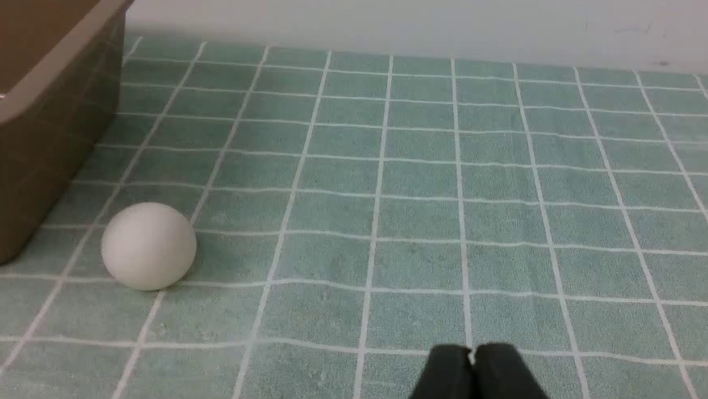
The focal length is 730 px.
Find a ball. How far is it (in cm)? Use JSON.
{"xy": [149, 245], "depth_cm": 32.8}
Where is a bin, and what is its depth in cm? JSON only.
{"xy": [15, 116], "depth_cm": 30.5}
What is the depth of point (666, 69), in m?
0.600
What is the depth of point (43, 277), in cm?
34.7
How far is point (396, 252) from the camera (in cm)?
38.1
